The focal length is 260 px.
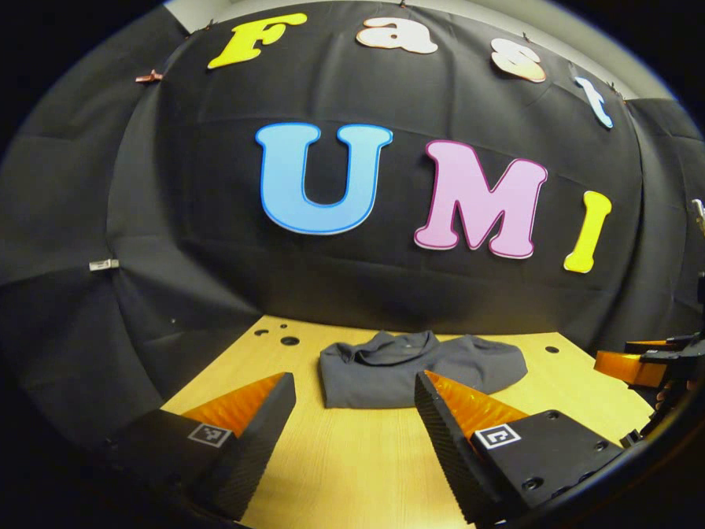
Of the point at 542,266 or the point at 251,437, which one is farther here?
the point at 542,266

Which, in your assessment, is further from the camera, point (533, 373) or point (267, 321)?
point (267, 321)

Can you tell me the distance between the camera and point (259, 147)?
0.553m

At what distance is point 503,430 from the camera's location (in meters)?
0.063

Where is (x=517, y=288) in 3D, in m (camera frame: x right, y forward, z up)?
(0.493, 0.637, -0.082)

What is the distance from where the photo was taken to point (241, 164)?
22.48 inches

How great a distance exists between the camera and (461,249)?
2.004ft

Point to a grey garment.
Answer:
[404, 368]

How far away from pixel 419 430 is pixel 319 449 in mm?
173

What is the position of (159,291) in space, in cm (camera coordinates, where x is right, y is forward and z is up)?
(-59.1, 60.1, -9.4)

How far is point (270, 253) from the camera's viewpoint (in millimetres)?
664

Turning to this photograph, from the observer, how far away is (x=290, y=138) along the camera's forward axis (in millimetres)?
539

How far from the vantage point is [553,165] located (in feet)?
1.602

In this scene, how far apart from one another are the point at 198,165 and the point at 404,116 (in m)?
0.581

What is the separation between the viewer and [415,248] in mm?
623

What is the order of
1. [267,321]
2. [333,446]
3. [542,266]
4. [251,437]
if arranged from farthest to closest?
[267,321] > [542,266] > [333,446] > [251,437]

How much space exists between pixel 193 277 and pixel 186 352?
0.925 feet

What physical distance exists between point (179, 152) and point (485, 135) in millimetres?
865

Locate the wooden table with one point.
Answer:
(357,463)
